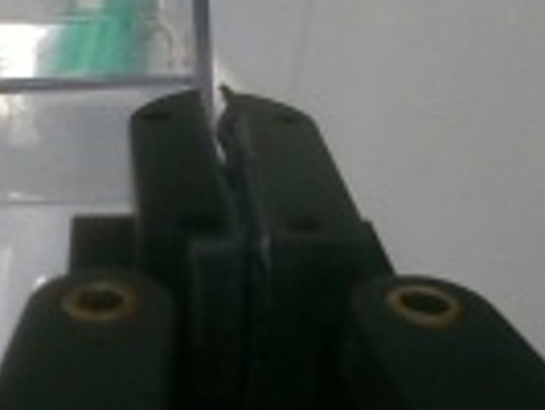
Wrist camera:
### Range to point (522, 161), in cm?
28.9

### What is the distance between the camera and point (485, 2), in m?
0.305

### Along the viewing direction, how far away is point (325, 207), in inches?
3.8

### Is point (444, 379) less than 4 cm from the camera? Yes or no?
no

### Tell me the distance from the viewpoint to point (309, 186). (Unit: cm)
10.0

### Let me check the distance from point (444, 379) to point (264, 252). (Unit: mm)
23

